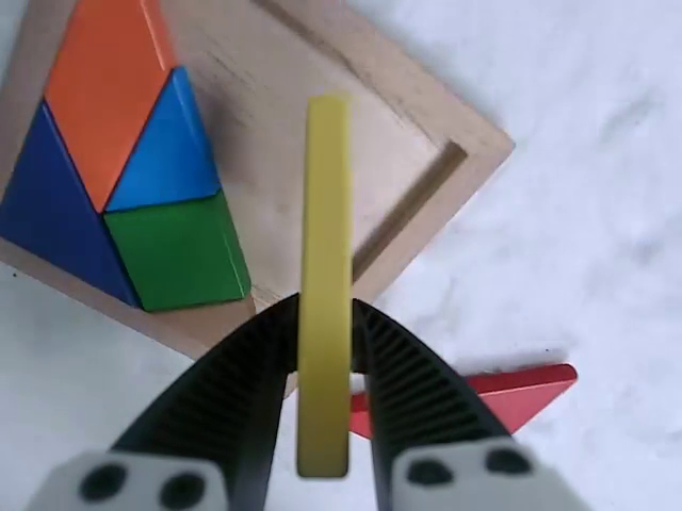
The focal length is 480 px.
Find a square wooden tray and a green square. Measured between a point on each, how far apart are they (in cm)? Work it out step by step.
Square wooden tray: at (257, 58), depth ≈ 13.2 cm
Green square: at (178, 249), depth ≈ 15.3 cm
Difference in the image plane ≈ 6.0 cm
Depth difference = 15.3 - 13.2 = 2.1 cm
Distance = √(difference in the image plane² + depth difference²) = √(6.0² + 2.1²) = 6.4 cm
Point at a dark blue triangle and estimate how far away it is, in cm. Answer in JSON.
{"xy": [50, 218], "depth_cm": 14.9}
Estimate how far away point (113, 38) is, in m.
0.126
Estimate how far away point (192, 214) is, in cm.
14.7
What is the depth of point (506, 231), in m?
0.155
